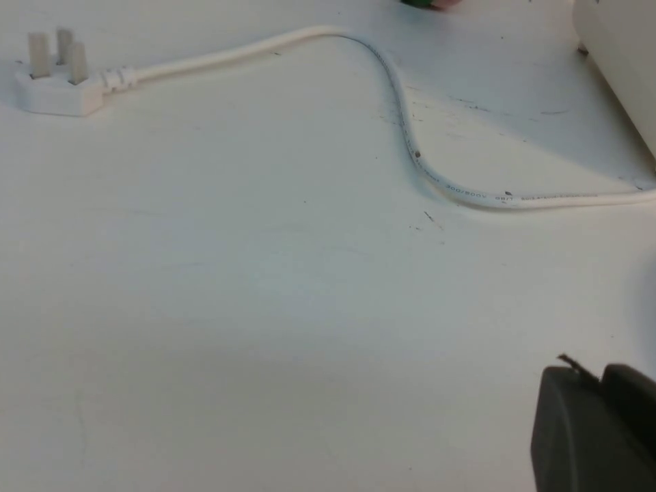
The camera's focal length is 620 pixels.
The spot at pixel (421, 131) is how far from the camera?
35.7 centimetres
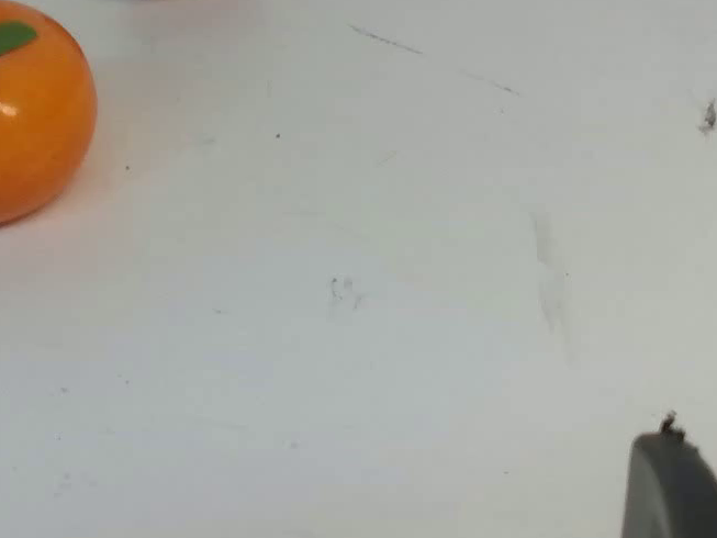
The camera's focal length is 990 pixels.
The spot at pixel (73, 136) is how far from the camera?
33.9 centimetres
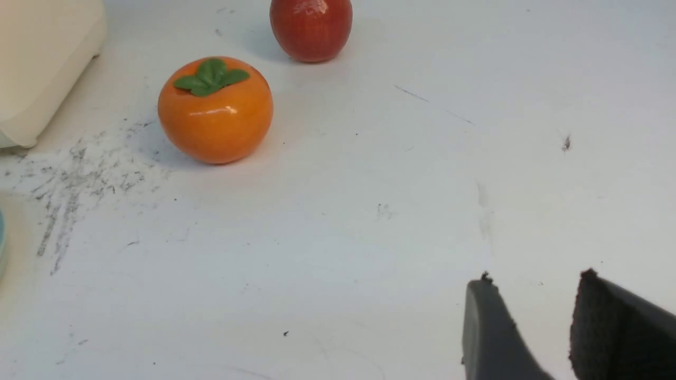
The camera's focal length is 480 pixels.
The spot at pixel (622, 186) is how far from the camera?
31.5 centimetres
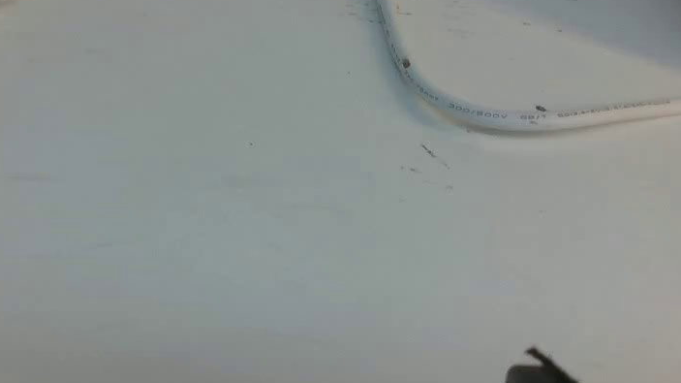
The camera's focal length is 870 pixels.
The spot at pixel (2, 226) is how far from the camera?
22.9 centimetres
